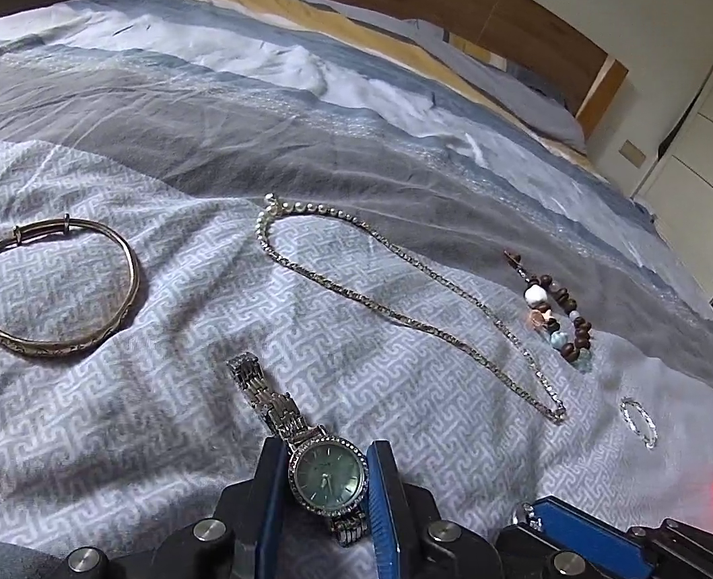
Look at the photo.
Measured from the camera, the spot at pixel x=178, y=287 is 14.2 cm away.
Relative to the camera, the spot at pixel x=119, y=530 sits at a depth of 7.5 cm.
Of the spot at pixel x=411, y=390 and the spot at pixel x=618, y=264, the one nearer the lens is the spot at pixel x=411, y=390.
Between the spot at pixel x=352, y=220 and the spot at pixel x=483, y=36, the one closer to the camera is the spot at pixel x=352, y=220.
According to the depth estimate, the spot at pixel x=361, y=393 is 14.0 cm from the camera.
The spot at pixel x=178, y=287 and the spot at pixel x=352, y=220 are 11.0 cm apart.
